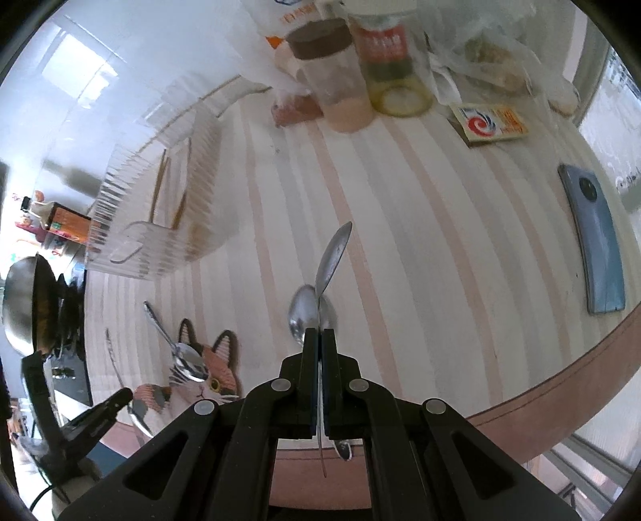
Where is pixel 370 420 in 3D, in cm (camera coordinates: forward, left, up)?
(6.1, -1.4, -4.1)

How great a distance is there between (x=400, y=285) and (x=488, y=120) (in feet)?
0.63

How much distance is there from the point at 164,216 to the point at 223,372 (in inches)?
9.00

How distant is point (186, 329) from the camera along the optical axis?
0.23m

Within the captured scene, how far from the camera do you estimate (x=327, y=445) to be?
0.16 m

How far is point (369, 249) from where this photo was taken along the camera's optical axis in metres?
0.18

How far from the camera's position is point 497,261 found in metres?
0.15

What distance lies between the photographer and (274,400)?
0.07m

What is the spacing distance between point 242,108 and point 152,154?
0.19 metres

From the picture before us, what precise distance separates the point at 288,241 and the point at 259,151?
0.414 ft

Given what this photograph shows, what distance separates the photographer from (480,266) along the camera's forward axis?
155 millimetres

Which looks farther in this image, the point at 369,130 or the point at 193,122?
the point at 193,122

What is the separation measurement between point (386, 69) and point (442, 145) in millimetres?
109

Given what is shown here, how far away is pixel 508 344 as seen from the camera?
0.14 m

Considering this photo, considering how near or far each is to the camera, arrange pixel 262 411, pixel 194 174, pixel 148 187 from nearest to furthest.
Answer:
pixel 262 411, pixel 194 174, pixel 148 187

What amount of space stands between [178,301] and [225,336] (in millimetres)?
83

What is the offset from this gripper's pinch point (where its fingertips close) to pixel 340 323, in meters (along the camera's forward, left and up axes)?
(0.050, -0.013, 0.001)

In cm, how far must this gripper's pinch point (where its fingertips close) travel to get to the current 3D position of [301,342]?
6.0

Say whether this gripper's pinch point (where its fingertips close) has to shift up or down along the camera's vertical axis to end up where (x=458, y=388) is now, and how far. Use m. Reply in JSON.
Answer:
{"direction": "down", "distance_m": 0.044}

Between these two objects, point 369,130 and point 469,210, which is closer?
point 469,210

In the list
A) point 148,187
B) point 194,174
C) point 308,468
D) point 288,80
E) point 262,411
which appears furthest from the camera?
point 148,187

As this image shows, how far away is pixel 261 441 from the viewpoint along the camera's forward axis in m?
0.05

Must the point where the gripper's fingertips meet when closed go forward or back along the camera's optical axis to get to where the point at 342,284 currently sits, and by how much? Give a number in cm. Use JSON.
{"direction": "forward", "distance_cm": 5.6}

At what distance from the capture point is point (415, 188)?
0.603 ft

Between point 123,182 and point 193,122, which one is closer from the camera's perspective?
point 193,122

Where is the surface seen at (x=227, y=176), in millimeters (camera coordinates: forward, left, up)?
(256, 109, 114)

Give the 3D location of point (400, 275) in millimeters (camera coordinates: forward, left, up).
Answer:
(173, -57, 0)
